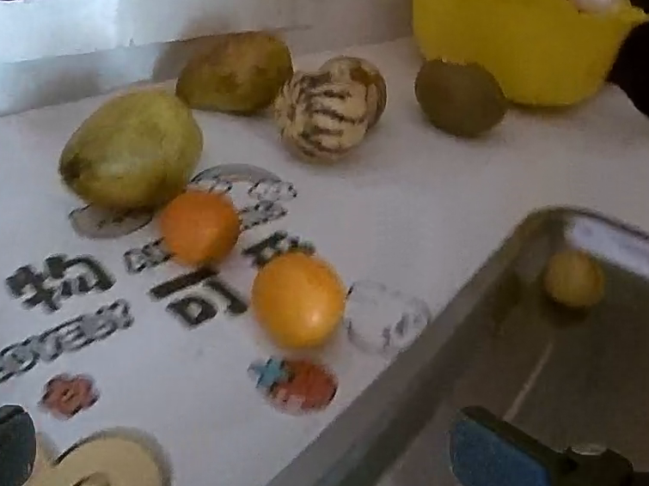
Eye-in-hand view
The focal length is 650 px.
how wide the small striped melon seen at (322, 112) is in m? 0.051
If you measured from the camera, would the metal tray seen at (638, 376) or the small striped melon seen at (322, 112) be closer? metal tray
